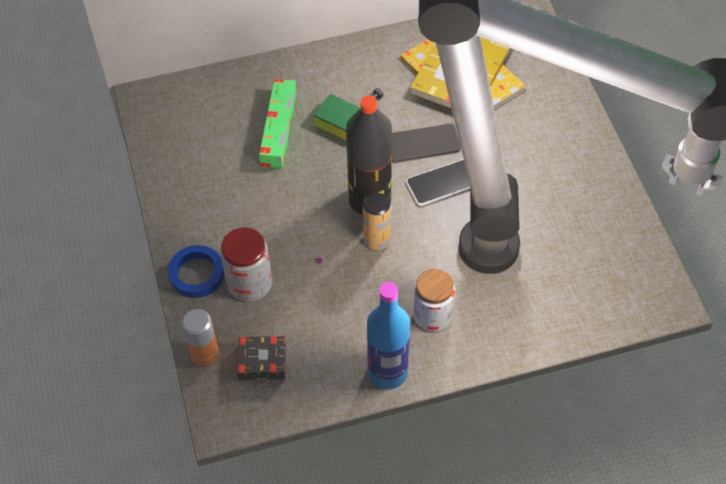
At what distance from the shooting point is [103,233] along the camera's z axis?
331.5 cm

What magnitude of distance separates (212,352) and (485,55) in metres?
0.906

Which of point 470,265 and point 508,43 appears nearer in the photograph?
point 508,43

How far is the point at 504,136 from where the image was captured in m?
2.561

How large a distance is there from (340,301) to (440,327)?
0.670 feet

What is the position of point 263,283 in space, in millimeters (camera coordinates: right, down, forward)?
(-191, 81, 2316)

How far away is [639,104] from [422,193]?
1.300 m

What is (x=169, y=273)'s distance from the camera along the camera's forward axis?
2360 mm

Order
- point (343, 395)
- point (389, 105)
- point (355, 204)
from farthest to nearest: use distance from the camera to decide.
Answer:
point (389, 105)
point (355, 204)
point (343, 395)

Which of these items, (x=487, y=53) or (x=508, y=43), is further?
(x=487, y=53)

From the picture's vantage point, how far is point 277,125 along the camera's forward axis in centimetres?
253.3

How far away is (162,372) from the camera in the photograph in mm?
3082

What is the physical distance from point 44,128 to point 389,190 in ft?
4.871

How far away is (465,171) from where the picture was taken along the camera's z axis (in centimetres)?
250.3

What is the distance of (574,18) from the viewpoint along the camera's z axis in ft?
12.206

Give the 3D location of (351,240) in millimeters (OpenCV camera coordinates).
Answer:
(-24, -2, 2424)

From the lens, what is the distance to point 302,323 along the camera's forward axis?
91.48 inches
